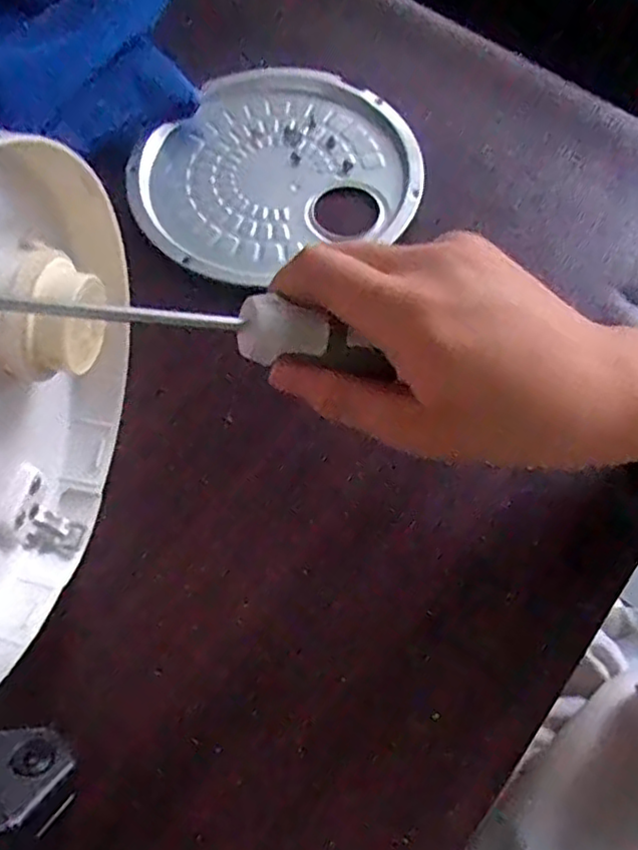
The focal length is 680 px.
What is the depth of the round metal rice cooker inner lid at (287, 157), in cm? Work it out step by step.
Endpoints: (125, 178), (424, 178)
Actual size ≈ 19.3 cm
Size in the image = 424 - 125 = 299 px
Distance = focal length · actual size / size in the image = 680 · 19.3 / 299 = 43.9 cm
